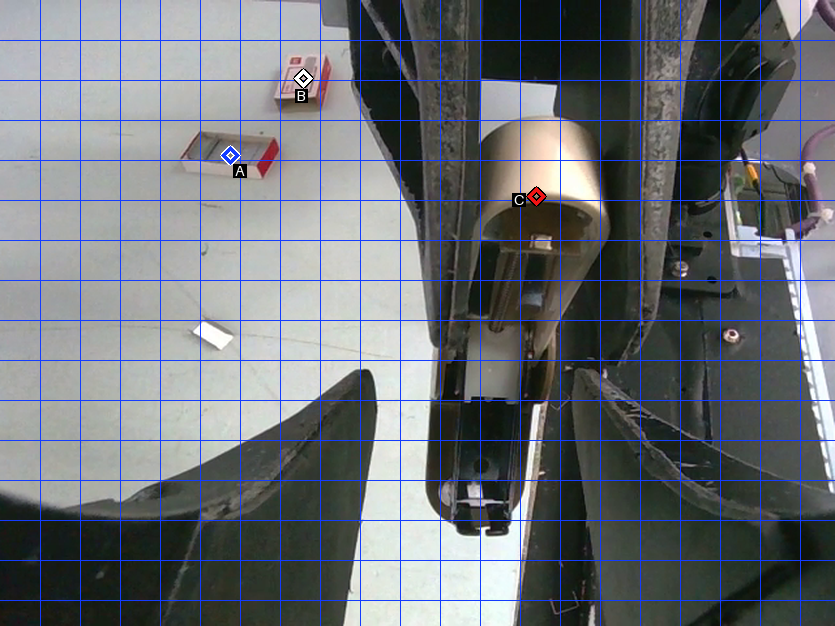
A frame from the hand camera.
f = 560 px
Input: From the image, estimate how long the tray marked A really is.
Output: It comes to about 0.075 meters.
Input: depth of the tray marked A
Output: 0.453 meters or so.
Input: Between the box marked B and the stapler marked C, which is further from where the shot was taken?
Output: I'd go with the box.
